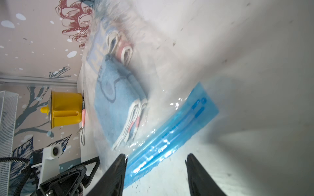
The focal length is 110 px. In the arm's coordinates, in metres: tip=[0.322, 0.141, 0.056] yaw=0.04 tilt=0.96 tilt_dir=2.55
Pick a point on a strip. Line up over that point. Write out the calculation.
Strip: at (178, 122)
Going straight down, the gripper lands at: (187, 146)
Error right in the picture ≈ -0.010 m
Error up in the picture ≈ 0.024 m
Picture right, in the arm's axes = (cos(yaw), sin(yaw)) = (cos(0.04), sin(0.04)) = (0.999, 0.040)
Picture up, in the arm's axes = (-sin(yaw), cos(yaw)) = (-0.040, 0.999)
Move = error right · picture right + error up · picture up = -0.010 · (0.999, 0.040) + 0.024 · (-0.040, 0.999) = (-0.011, 0.024) m
Target = tip + move = (0.322, 0.141) + (-0.011, 0.024) = (0.311, 0.165) m
Length of the move = √((-0.011)² + 0.024²) = 0.026 m
Already lined up (within 0.02 m)? 0.026 ≥ 0.02, so no
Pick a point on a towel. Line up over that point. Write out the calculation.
Towel: at (115, 105)
Going straight down, the gripper lands at: (187, 146)
Error right in the picture ≈ -0.121 m
Error up in the picture ≈ 0.041 m
Picture right, in the arm's axes = (cos(yaw), sin(yaw)) = (cos(0.04), sin(0.04)) = (0.999, 0.040)
Picture up, in the arm's axes = (-sin(yaw), cos(yaw)) = (-0.040, 0.999)
Move = error right · picture right + error up · picture up = -0.121 · (0.999, 0.040) + 0.041 · (-0.040, 0.999) = (-0.123, 0.036) m
Target = tip + move = (0.322, 0.141) + (-0.123, 0.036) = (0.199, 0.177) m
Length of the move = √((-0.123)² + 0.036²) = 0.128 m
Already lined up (within 0.02 m)? 0.128 ≥ 0.02, so no
